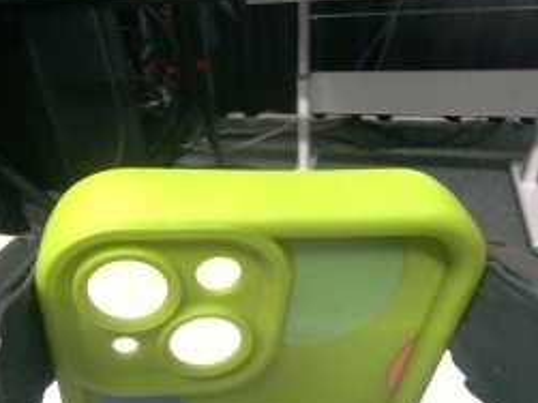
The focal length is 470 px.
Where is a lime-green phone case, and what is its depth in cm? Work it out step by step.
Pixel: (256, 333)
Opposite edges: (46, 326), (455, 326)
Size in pixels = 455 − 46 = 409 px
Actual size ≈ 7.0 cm
Distance from the camera = focal length × actual size / size in pixels = 470 × 7.0 / 409 = 8.0 cm
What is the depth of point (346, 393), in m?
0.089
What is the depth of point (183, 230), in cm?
6.8
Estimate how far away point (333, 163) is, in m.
1.879
